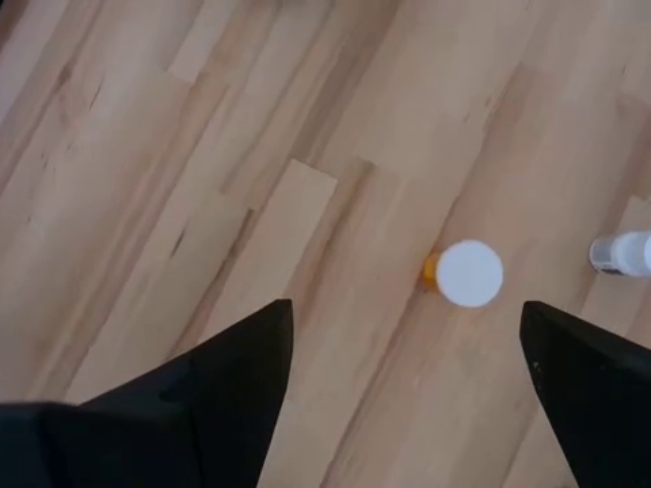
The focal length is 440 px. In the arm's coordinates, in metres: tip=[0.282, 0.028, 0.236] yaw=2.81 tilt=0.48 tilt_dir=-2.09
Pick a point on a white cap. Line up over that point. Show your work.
White cap: pixel (469, 273)
Spot straight below the gripper: (359, 308)
Gap right in the image ≈ 0.071 m
Gap up in the image ≈ 0.024 m
Image right, in the arm's axes = (cos(yaw), sin(yaw)) = (cos(2.81), sin(2.81)) = (-0.946, 0.326)
Image up, in the arm's axes = (-sin(yaw), cos(yaw)) = (-0.326, -0.946)
Move = gap right · image right + gap up · image up = 0.071 · (-0.946, 0.326) + 0.024 · (-0.326, -0.946) = (-0.075, 0.000) m
Target = tip + move = (0.282, 0.028) + (-0.075, 0.000) = (0.207, 0.028) m
Distance to move = √((-0.075)² + 0.000²) = 0.075 m
Lined up before the move (within 0.02 m)? 0.075 ≥ 0.02, so no
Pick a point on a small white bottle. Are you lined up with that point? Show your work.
Small white bottle: pixel (644, 255)
Spot straight below the gripper: (359, 308)
Gap right in the image ≈ 0.201 m
Gap up in the image ≈ 0.036 m
Image right, in the arm's axes = (cos(yaw), sin(yaw)) = (cos(2.81), sin(2.81)) = (-0.946, 0.326)
Image up, in the arm's axes = (-sin(yaw), cos(yaw)) = (-0.326, -0.946)
Move = gap right · image right + gap up · image up = 0.201 · (-0.946, 0.326) + 0.036 · (-0.326, -0.946) = (-0.202, 0.031) m
Target = tip + move = (0.282, 0.028) + (-0.202, 0.031) = (0.080, 0.059) m
Distance to move = √((-0.202)² + 0.031²) = 0.204 m
Lined up (within 0.02 m)? 0.204 ≥ 0.02, so no
